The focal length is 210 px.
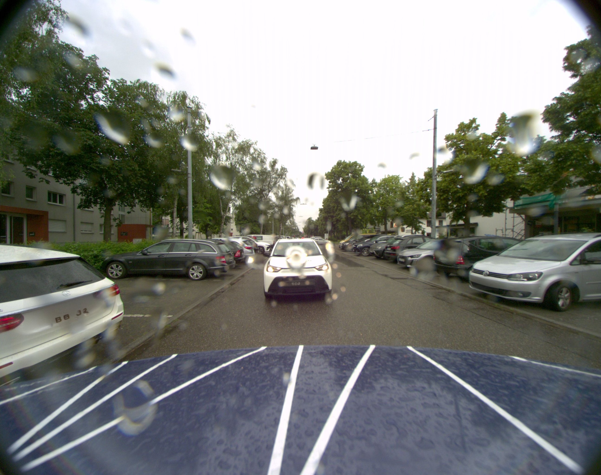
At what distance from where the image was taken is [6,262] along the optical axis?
8.38 ft

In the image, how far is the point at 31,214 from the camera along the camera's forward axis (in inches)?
573

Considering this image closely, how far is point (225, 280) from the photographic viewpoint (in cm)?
827

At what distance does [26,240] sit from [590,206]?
39.4 m

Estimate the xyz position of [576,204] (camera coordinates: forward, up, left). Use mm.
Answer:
(14641, 2444, -19047)

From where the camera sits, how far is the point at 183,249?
7679 millimetres

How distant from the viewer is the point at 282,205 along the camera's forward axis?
38.1 m

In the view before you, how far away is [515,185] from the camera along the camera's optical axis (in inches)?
617

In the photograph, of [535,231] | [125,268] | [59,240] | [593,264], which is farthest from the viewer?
[59,240]

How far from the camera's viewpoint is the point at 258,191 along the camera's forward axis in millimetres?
35021

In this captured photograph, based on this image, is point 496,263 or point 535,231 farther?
point 535,231

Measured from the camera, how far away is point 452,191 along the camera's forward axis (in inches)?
633

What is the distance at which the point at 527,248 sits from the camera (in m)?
5.80

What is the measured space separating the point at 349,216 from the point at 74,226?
3343 centimetres

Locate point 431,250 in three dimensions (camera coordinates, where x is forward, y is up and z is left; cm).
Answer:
(803, -39, -492)

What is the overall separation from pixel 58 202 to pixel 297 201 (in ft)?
117

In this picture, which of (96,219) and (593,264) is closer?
(593,264)

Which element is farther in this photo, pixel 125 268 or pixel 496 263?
pixel 125 268

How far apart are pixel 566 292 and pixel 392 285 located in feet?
12.7

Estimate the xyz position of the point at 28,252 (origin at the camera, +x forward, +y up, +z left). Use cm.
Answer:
(603, -38, 780)

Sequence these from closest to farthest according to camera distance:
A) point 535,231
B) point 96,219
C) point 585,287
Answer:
point 585,287 < point 535,231 < point 96,219

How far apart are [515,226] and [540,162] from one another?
16.0 meters

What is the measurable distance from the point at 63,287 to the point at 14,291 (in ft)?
1.37
